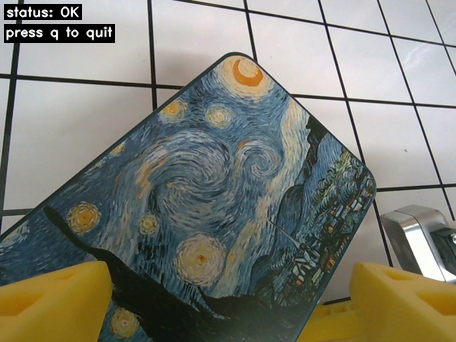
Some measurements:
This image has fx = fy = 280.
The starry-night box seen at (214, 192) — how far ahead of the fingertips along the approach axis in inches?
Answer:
2.2 inches.
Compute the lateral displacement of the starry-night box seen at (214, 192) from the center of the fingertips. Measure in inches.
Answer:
0.3 inches to the left.
